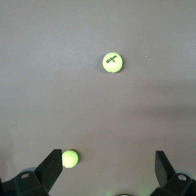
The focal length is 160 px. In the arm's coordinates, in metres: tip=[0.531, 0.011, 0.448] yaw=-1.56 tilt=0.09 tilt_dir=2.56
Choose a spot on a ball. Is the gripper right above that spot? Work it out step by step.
Ball: pixel (112, 63)
Where the gripper would land: (122, 96)
Offset right in the image ≈ -0.028 m
Offset up in the image ≈ 0.124 m
Image right, in the arm's axes = (cos(yaw), sin(yaw)) = (cos(-1.56), sin(-1.56)) = (0.011, -1.000)
Image up, in the arm's axes = (-sin(yaw), cos(yaw)) = (1.000, 0.011)
Move = offset right * image right + offset up * image up = -0.028 * (0.011, -1.000) + 0.124 * (1.000, 0.011) = (0.124, 0.029) m
Target = tip + move = (0.531, 0.011) + (0.124, 0.029) = (0.655, 0.040) m
Length of the move = sqrt(0.124^2 + 0.029^2) = 0.127 m
Lined up (within 0.02 m)? 0.127 >= 0.02, so no
